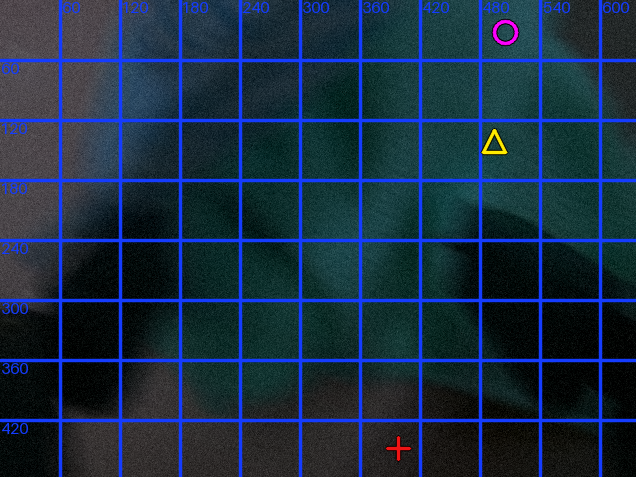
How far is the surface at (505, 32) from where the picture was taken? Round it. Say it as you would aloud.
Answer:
twelve centimetres
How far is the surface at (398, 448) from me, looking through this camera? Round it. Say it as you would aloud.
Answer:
fifteen centimetres
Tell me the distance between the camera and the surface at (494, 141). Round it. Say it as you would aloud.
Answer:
thirteen centimetres
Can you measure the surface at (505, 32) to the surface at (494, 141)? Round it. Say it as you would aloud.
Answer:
three centimetres
